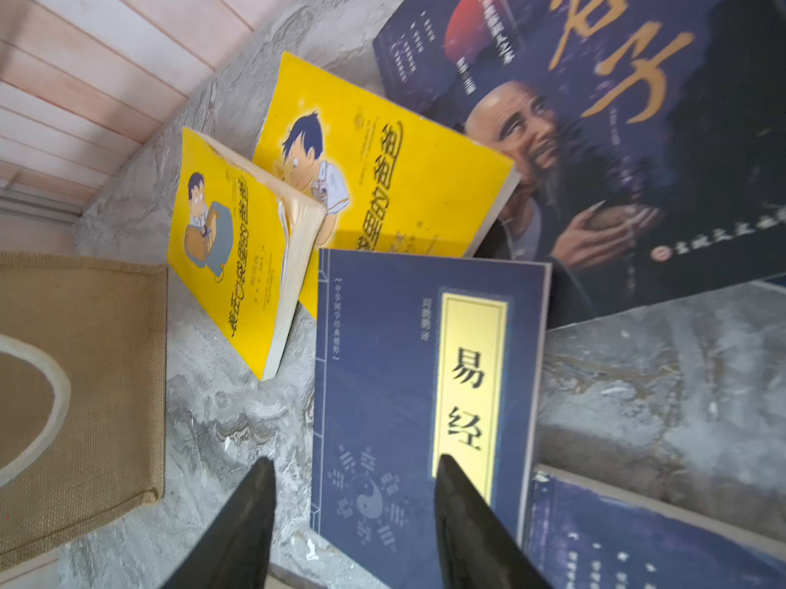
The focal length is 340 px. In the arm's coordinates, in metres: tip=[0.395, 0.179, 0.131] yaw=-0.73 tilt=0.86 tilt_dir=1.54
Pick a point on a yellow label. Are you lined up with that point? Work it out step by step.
Yellow label: at (470, 394)
Spot straight below the gripper: (467, 419)
Gap right in the picture ~ 0.001 m
Gap up in the picture ~ 0.012 m
Picture right, in the arm's axes = (cos(yaw), sin(yaw)) = (cos(-0.73), sin(-0.73)) = (0.745, -0.667)
Picture up, in the arm's axes = (-sin(yaw), cos(yaw)) = (0.667, 0.745)
Move = gap right * picture right + gap up * picture up = 0.001 * (0.745, -0.667) + 0.012 * (0.667, 0.745) = (0.009, 0.008) m
Goal = tip + move = (0.395, 0.179) + (0.009, 0.008) = (0.404, 0.187) m
Distance to move = sqrt(0.009**2 + 0.008**2) = 0.012 m
Lined up (within 0.02 m)? 0.012 < 0.02, so yes
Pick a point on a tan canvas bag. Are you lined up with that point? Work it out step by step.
Tan canvas bag: at (25, 378)
Spot straight below the gripper: (467, 419)
Gap right in the picture ~ -0.362 m
Gap up in the picture ~ 0.001 m
Picture right, in the arm's axes = (cos(yaw), sin(yaw)) = (cos(-0.73), sin(-0.73)) = (0.745, -0.667)
Picture up, in the arm's axes = (-sin(yaw), cos(yaw)) = (0.667, 0.745)
Move = gap right * picture right + gap up * picture up = -0.362 * (0.745, -0.667) + 0.001 * (0.667, 0.745) = (-0.269, 0.242) m
Goal = tip + move = (0.395, 0.179) + (-0.269, 0.242) = (0.126, 0.421) m
Distance to move = sqrt((-0.269)**2 + 0.242**2) = 0.362 m
Lined up (within 0.02 m)? 0.362 >= 0.02, so no
